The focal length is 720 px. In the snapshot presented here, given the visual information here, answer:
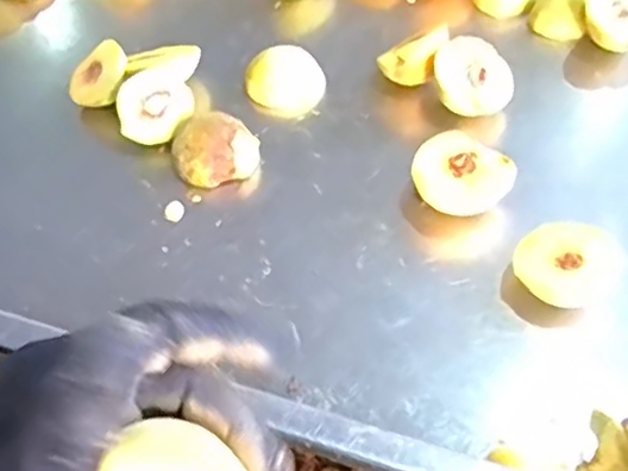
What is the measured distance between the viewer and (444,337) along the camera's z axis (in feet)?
1.591

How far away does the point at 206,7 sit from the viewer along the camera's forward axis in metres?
0.734

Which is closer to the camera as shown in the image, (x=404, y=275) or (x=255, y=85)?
(x=404, y=275)

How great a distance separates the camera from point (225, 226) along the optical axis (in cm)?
55.6

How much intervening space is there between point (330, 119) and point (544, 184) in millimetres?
185

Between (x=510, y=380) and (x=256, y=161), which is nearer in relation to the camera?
(x=510, y=380)

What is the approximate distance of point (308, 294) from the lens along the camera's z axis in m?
0.515

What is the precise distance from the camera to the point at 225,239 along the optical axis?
21.56 inches

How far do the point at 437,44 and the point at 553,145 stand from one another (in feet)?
0.416

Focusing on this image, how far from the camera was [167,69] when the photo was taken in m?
0.603

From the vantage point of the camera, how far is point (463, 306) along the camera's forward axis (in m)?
0.498

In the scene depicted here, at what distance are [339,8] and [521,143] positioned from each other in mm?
250

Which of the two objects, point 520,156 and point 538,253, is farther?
point 520,156

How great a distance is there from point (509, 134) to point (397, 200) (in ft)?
0.398

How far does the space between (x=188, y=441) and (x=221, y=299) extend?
27.4 cm

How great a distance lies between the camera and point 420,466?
38.3 cm

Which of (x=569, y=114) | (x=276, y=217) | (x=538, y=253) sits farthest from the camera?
(x=569, y=114)

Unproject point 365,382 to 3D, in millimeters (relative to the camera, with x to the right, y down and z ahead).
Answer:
(34, 96, 469)

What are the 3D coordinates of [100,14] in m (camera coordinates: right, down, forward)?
(-0.232, -0.240, 0.782)

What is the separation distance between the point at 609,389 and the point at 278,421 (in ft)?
0.698

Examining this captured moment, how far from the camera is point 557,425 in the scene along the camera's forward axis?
1.467 feet

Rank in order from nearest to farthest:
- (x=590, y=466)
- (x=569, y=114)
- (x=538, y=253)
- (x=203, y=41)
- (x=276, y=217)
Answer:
1. (x=590, y=466)
2. (x=538, y=253)
3. (x=276, y=217)
4. (x=569, y=114)
5. (x=203, y=41)

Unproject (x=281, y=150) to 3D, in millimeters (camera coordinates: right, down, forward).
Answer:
(-27, -71, 601)
